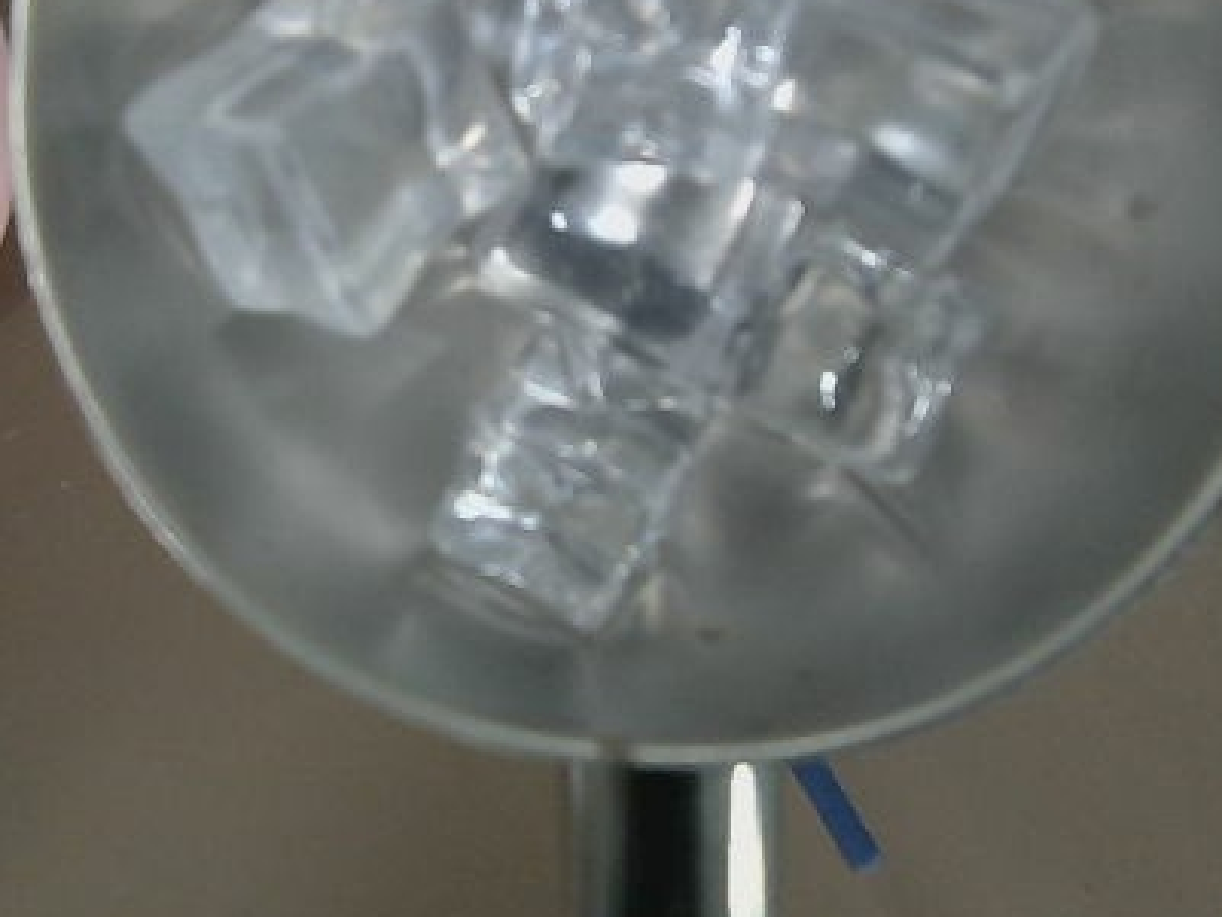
From the viewpoint of this photo, the ice seen at (324,147) is 6 in away.
